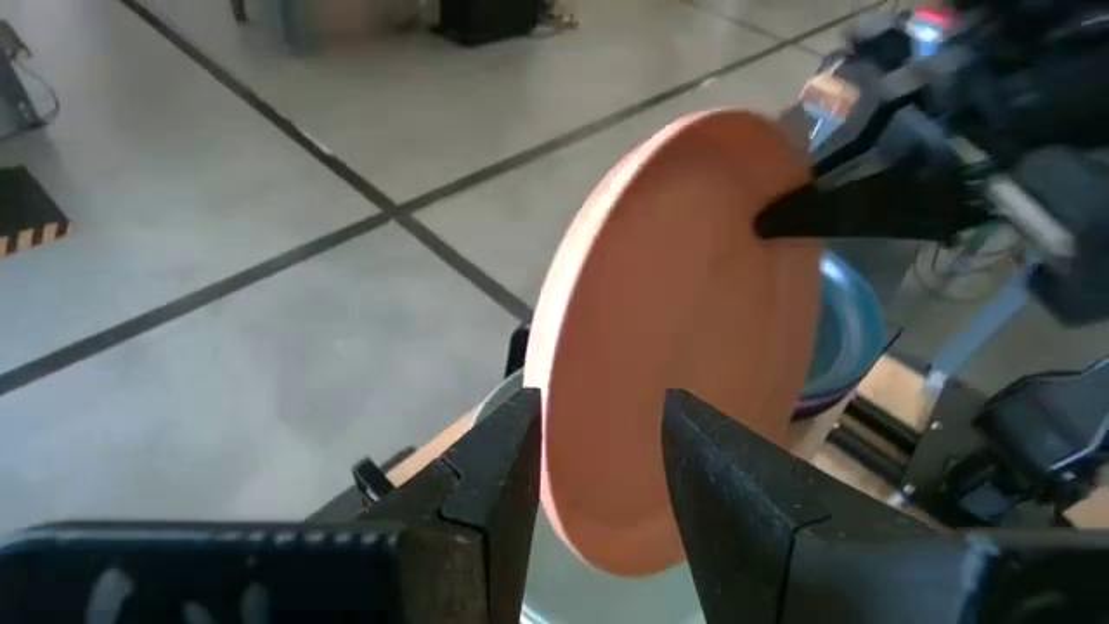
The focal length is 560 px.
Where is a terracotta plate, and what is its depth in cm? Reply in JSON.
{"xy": [680, 300], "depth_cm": 24.5}
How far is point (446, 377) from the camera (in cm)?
165.3
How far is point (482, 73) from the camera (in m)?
3.169
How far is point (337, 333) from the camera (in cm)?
170.1
